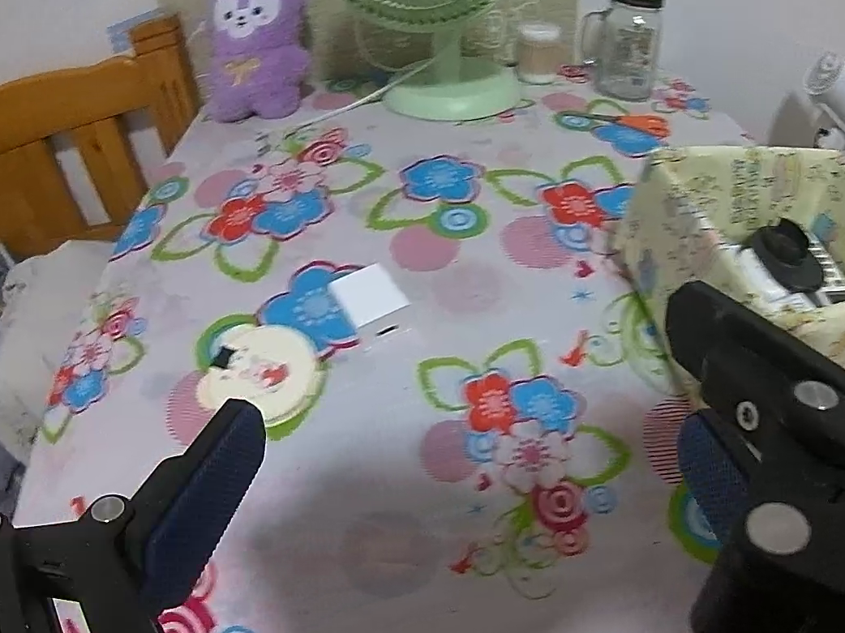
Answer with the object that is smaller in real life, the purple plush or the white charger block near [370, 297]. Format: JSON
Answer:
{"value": "white charger block"}
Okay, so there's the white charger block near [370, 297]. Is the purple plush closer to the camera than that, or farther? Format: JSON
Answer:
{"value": "farther"}
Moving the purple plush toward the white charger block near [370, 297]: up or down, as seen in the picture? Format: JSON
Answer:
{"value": "down"}
